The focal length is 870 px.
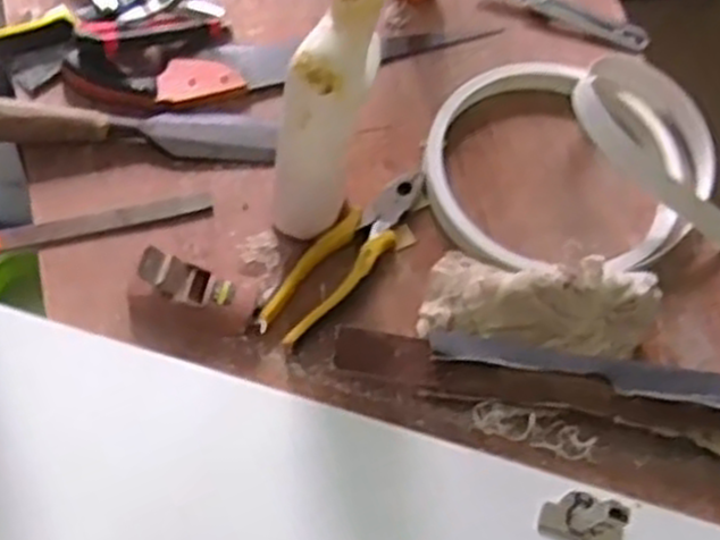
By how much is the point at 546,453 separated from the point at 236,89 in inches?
17.27

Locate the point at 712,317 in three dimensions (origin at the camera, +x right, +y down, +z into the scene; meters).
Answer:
(0.305, 0.047, 0.815)

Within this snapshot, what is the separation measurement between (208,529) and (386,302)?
0.842 feet

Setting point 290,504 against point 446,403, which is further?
point 446,403

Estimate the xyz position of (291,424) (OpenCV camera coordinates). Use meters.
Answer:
(-0.054, 0.121, 0.663)

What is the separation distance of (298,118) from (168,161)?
0.648ft

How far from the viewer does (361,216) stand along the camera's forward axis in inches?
31.28

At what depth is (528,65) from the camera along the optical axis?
893 millimetres

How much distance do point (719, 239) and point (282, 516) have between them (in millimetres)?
480

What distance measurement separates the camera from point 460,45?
3.072 feet

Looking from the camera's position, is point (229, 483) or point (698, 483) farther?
point (698, 483)

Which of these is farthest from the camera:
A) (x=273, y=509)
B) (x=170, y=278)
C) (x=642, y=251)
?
(x=642, y=251)

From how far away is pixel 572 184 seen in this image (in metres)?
0.862

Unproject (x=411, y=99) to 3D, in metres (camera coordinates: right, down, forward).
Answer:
(0.044, -0.156, 0.876)

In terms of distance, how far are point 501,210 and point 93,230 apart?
0.370m

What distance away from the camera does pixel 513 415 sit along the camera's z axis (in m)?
0.728

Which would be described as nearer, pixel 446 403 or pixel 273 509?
pixel 273 509

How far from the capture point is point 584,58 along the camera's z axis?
3.065 ft

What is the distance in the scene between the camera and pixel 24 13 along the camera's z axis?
87.0cm

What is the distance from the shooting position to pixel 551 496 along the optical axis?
68.8cm

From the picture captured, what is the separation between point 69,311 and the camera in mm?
724

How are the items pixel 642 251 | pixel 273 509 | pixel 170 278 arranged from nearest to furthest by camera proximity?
pixel 273 509, pixel 170 278, pixel 642 251

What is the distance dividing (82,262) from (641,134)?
0.532m
